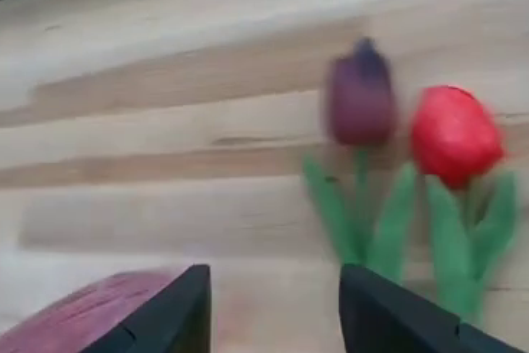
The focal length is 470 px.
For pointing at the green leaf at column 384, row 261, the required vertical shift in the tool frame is down.
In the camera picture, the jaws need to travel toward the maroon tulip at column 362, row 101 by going up.
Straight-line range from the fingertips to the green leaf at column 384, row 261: 12.6cm.
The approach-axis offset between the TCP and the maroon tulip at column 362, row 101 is 11.8cm.
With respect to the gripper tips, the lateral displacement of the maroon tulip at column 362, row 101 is 4.5cm to the right.
